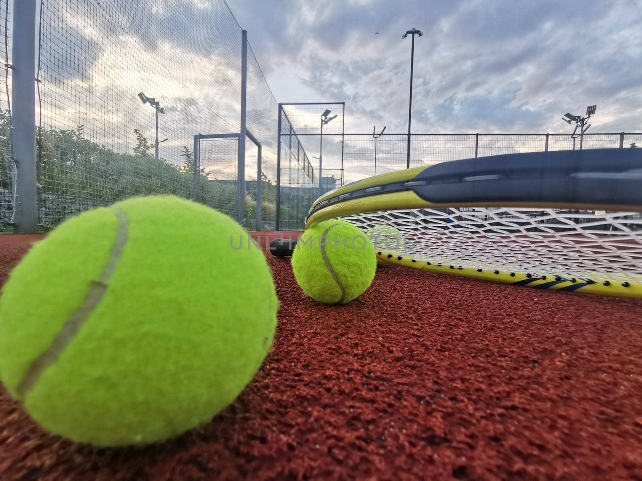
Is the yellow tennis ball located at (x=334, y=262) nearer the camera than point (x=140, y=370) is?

no

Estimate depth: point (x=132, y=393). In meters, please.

0.171 m

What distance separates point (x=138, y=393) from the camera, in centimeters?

17.2 cm

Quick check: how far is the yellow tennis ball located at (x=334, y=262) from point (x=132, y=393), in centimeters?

15.0 cm

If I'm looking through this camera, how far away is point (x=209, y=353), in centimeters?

17.6 cm

